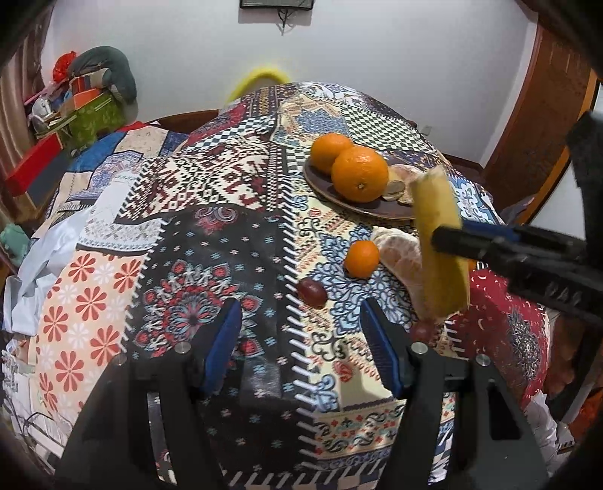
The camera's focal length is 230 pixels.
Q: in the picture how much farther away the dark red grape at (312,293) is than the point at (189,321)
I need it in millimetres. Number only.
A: 28
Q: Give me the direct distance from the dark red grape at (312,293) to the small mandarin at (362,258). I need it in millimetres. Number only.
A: 54
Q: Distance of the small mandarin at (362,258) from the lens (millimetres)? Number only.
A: 195
